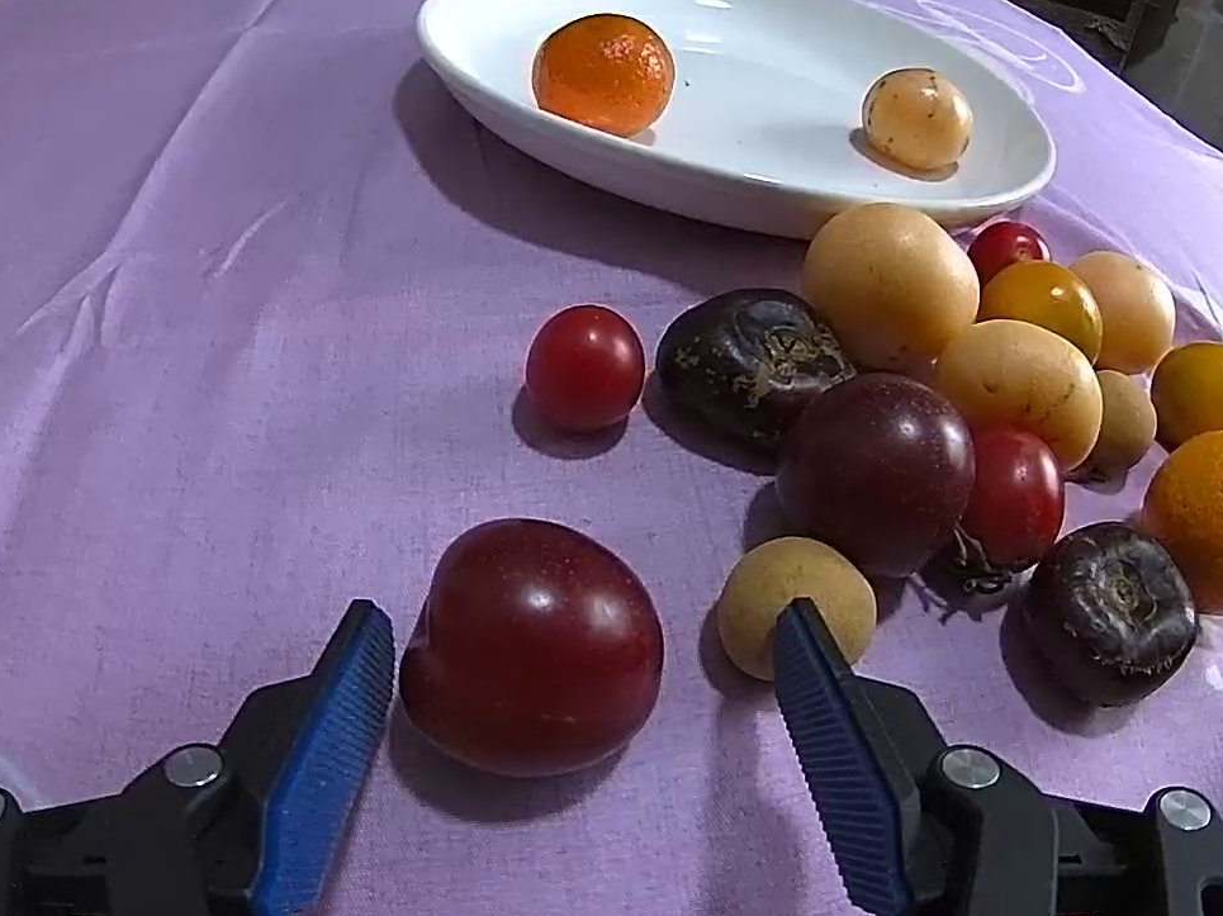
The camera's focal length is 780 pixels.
(1) As seen in the photo, which lies farther from the camera: the white plate or the dark wrinkled fruit at (747, 361)?
Solution: The white plate
(2) What width must the gripper clear to close on the small red tomato at (584, 368)?
Solution: 25 mm
(3) Depth of the small red tomato at (584, 368) from the viewer?
Solution: 160 mm
(4) Give the depth of the pale yellow fruit at (895, 288) relative to the camera.
Solution: 173 mm
